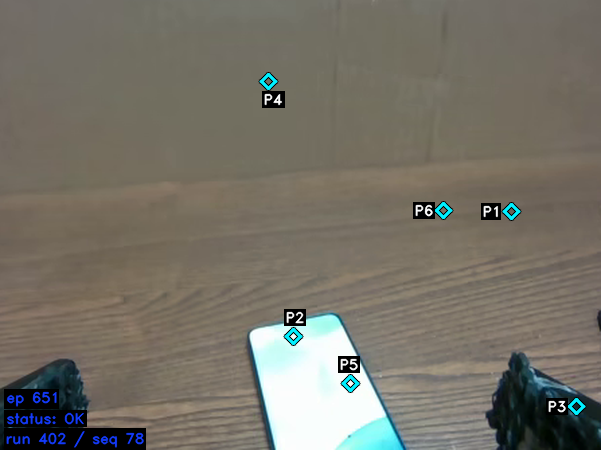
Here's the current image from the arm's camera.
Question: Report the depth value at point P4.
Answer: 57.7 cm

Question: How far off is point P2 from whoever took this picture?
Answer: 33.5 cm

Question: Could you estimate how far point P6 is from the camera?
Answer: 52.9 cm

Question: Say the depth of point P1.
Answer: 52.2 cm

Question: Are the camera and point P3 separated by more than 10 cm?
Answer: nope

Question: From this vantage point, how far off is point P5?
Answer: 29.5 cm

